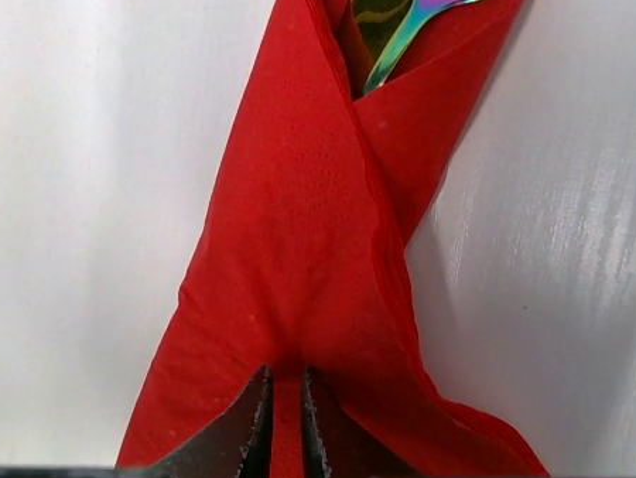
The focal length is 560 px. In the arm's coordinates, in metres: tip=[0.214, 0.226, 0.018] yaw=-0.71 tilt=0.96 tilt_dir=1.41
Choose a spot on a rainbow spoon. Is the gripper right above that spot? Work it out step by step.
Rainbow spoon: pixel (389, 6)
Spot straight below the gripper: (285, 383)
Gap right in the image ≈ 0.029 m
Gap up in the image ≈ 0.089 m
Image right, in the arm's axes = (cos(yaw), sin(yaw)) = (cos(-0.71), sin(-0.71)) = (0.758, -0.652)
Image up, in the arm's axes = (-sin(yaw), cos(yaw)) = (0.652, 0.758)
Move = gap right · image right + gap up · image up = 0.029 · (0.758, -0.652) + 0.089 · (0.652, 0.758) = (0.080, 0.049) m
Goal = tip + move = (0.214, 0.226) + (0.080, 0.049) = (0.294, 0.275) m
Length of the move = √(0.080² + 0.049²) = 0.094 m
Lined up (within 0.02 m)? 0.094 ≥ 0.02, so no
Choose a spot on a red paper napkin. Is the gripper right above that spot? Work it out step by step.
Red paper napkin: pixel (298, 282)
Spot straight below the gripper: (285, 383)
Gap right in the image ≈ 0.007 m
Gap up in the image ≈ 0.027 m
Image right, in the arm's axes = (cos(yaw), sin(yaw)) = (cos(-0.71), sin(-0.71)) = (0.758, -0.652)
Image up, in the arm's axes = (-sin(yaw), cos(yaw)) = (0.652, 0.758)
Move = gap right · image right + gap up · image up = 0.007 · (0.758, -0.652) + 0.027 · (0.652, 0.758) = (0.023, 0.016) m
Goal = tip + move = (0.214, 0.226) + (0.023, 0.016) = (0.237, 0.242) m
Length of the move = √(0.023² + 0.016²) = 0.028 m
Lined up (within 0.02 m)? 0.028 ≥ 0.02, so no
